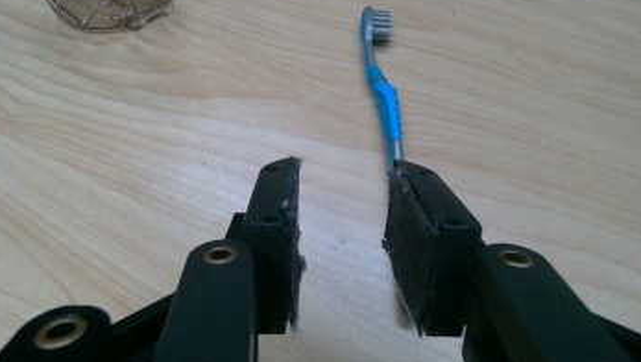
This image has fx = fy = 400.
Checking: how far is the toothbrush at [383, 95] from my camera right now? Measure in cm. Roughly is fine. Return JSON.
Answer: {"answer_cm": 20}
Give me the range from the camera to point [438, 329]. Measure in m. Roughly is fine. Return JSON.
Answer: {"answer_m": 0.08}
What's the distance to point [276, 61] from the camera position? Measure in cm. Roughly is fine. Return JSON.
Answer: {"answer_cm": 23}
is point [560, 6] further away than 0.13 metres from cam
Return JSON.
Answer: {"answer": true}
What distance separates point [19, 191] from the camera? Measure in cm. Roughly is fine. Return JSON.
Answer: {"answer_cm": 18}
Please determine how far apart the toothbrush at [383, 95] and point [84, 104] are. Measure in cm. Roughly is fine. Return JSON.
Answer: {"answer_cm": 15}
